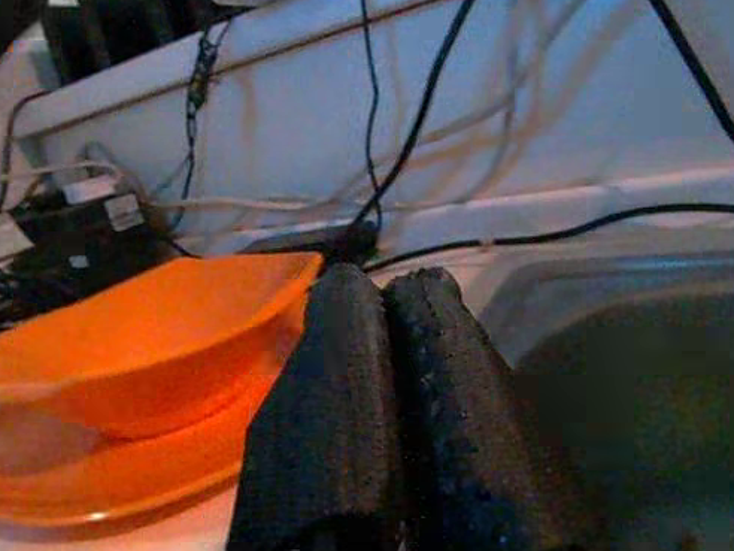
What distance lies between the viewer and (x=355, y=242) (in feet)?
1.663

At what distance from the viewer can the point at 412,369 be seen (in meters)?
0.074

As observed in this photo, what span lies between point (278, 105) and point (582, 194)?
27.4cm

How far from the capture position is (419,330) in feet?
0.257

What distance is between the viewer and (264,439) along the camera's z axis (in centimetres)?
6.4

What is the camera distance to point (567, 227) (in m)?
0.445

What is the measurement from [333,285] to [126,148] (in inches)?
25.77

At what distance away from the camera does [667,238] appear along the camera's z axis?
1.303ft

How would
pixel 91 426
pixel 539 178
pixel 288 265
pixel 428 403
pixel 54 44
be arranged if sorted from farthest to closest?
1. pixel 54 44
2. pixel 539 178
3. pixel 288 265
4. pixel 91 426
5. pixel 428 403

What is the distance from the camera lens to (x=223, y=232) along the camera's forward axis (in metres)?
0.626

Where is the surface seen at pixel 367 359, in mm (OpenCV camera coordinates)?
(0, 10, 70)

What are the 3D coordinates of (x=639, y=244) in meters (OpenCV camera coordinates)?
(0.182, -0.021, 0.402)

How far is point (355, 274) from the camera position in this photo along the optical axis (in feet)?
0.305

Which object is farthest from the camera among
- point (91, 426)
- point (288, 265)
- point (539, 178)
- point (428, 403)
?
point (539, 178)

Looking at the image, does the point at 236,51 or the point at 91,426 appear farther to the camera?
the point at 236,51

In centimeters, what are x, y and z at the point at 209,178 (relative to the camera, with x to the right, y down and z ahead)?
(-16.5, -10.2, 61.4)

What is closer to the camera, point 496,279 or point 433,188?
point 496,279

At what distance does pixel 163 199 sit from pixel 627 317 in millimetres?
506

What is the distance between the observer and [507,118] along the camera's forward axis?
0.443m

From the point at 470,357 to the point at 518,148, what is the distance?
406mm

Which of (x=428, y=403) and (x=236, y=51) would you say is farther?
(x=236, y=51)

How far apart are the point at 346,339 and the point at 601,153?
40.2 centimetres

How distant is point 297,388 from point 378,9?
1.431 ft
